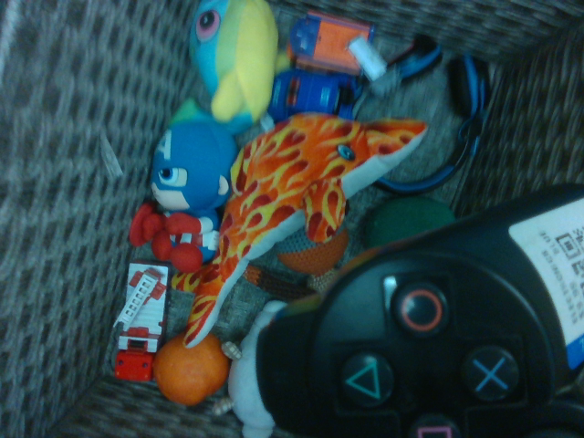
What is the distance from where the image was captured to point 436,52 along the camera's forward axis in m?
0.443

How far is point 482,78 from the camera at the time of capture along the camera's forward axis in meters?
0.454
